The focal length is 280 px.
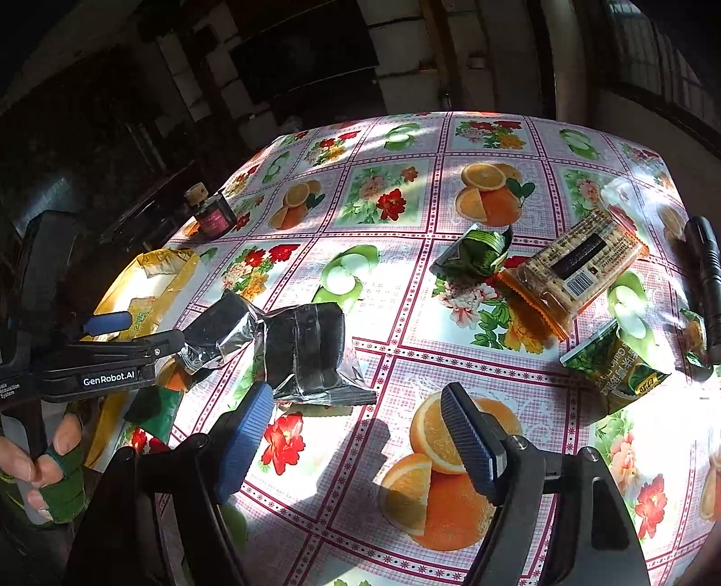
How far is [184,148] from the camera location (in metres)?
2.417

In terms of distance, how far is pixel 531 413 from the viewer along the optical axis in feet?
0.423

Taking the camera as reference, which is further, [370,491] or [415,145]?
[415,145]

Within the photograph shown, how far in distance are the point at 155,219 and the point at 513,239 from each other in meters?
1.955

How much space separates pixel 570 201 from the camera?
0.189 meters

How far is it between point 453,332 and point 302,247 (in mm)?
190

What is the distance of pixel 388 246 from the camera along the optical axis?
0.250 metres

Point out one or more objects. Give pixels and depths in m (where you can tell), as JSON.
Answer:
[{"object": "orange cracker pack", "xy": [572, 266], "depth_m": 0.152}, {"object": "black flashlight", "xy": [705, 271]}]

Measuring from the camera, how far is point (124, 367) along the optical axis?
0.392 ft

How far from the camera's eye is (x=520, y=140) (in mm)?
248

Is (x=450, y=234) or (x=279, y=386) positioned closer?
(x=279, y=386)

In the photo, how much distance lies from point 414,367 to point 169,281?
37.4 centimetres

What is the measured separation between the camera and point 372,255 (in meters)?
0.249

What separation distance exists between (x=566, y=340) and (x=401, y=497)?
0.475 ft

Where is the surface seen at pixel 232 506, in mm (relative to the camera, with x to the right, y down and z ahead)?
(-82, 129, 136)

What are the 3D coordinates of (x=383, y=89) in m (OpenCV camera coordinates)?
(0.221, -1.802, 1.704)

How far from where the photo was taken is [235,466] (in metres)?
0.072
